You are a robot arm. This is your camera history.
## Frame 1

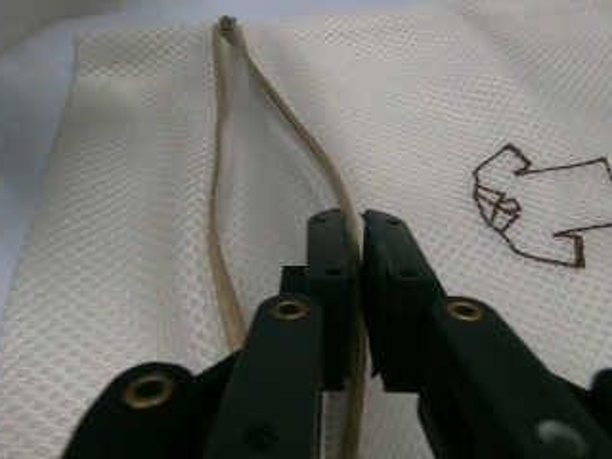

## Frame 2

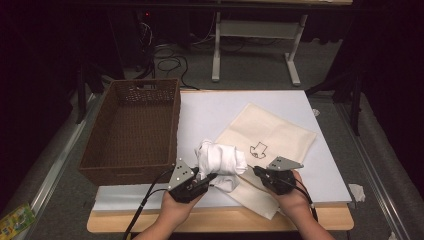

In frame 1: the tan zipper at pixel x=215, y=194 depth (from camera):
16.1 cm
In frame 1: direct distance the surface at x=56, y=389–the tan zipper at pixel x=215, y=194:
8.1 cm
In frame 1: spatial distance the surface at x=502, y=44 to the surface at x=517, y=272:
14.7 cm
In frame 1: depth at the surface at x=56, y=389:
12.4 cm
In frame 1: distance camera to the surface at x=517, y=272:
14.5 cm
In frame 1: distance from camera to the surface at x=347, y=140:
17.9 cm
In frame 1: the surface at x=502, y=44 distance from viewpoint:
22.6 cm
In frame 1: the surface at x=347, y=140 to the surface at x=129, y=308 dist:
10.7 cm
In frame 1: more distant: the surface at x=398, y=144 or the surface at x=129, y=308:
the surface at x=398, y=144
